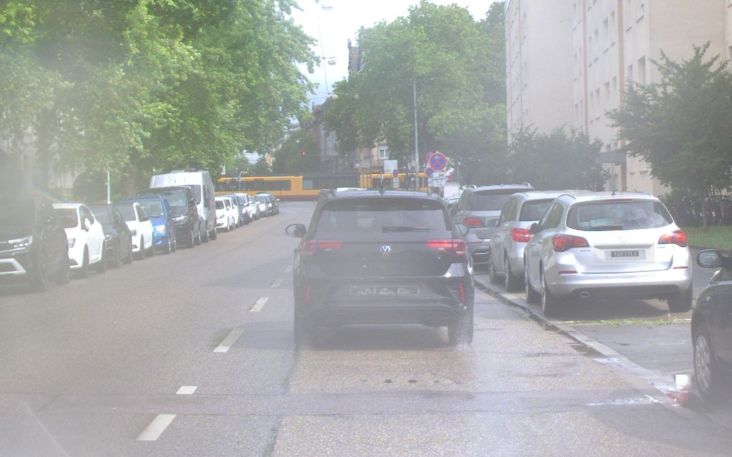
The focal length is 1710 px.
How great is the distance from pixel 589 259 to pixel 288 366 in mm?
5734

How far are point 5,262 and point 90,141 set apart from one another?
3548 cm

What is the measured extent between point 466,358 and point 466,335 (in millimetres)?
224

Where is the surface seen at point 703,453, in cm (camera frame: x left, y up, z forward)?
(-193, -128, 973)

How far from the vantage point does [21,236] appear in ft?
86.9

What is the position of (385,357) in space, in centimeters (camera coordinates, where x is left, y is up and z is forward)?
(-19, -118, 1575)

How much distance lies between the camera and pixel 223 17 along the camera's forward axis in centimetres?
3569

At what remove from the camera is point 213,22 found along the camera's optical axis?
35740 millimetres

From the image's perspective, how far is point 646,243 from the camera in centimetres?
1977

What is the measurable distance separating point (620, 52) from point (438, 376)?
62.5m

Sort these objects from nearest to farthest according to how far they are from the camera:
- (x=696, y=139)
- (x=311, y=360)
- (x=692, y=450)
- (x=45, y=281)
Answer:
(x=692, y=450) → (x=311, y=360) → (x=45, y=281) → (x=696, y=139)

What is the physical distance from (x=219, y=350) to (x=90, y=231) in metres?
16.2

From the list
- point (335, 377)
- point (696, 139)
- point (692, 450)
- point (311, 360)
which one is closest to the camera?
point (692, 450)

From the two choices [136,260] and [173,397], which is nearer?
[173,397]

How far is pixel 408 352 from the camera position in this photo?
16.0 meters

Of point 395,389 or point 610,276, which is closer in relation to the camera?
point 395,389

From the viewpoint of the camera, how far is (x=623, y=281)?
19.7 metres

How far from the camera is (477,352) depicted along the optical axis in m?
15.8

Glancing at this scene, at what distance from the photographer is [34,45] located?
44898 mm

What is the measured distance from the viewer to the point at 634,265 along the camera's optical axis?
1978cm

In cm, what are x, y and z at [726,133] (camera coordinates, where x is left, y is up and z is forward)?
(-934, 244, 4407)

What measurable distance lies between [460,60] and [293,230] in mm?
39728

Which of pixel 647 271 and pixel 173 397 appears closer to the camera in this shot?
pixel 173 397
